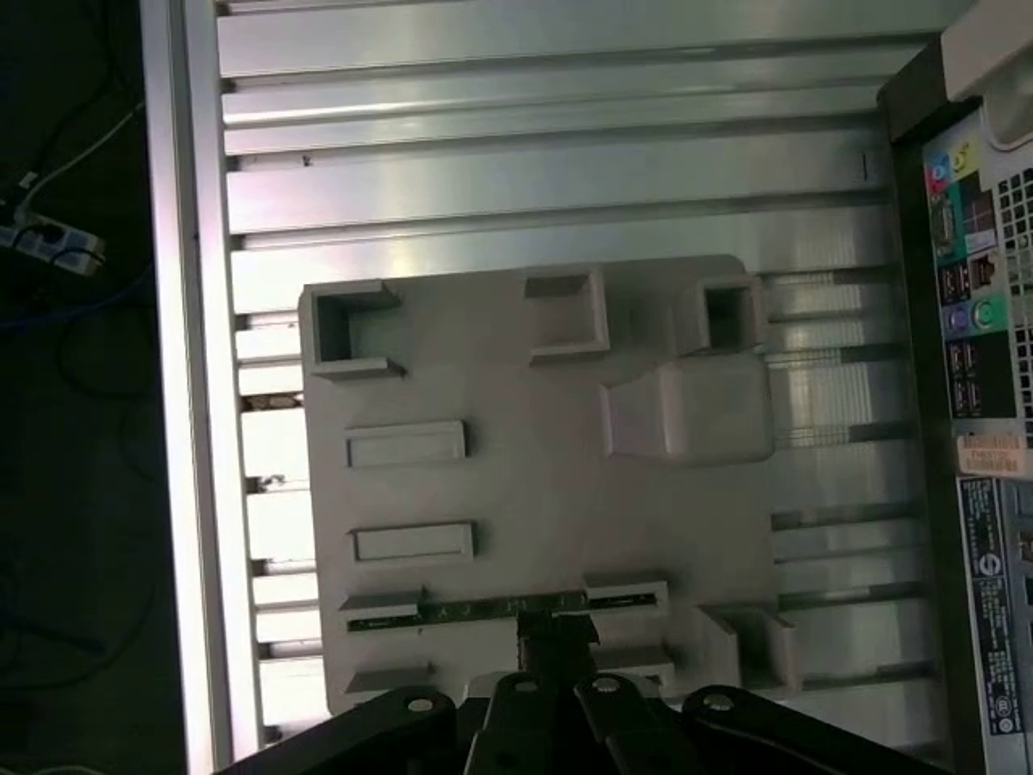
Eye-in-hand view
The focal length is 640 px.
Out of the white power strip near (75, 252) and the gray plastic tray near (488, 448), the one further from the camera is the white power strip.
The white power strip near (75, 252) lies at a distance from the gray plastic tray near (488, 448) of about 1.14 m.
